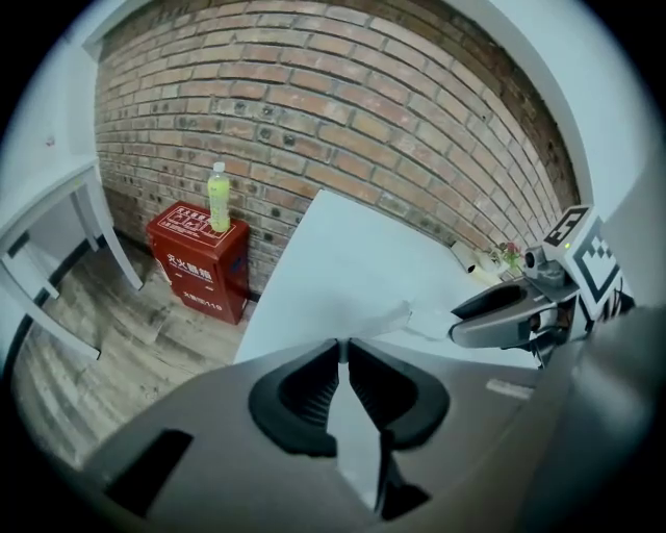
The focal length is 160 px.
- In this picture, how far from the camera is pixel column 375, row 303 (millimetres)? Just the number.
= 210
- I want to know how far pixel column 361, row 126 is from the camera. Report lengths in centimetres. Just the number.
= 33.3
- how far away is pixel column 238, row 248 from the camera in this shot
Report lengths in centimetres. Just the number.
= 51.6
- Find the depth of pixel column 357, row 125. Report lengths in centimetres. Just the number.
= 33.1
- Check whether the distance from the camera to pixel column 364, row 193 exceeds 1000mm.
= no
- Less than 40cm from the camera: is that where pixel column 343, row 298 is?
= yes
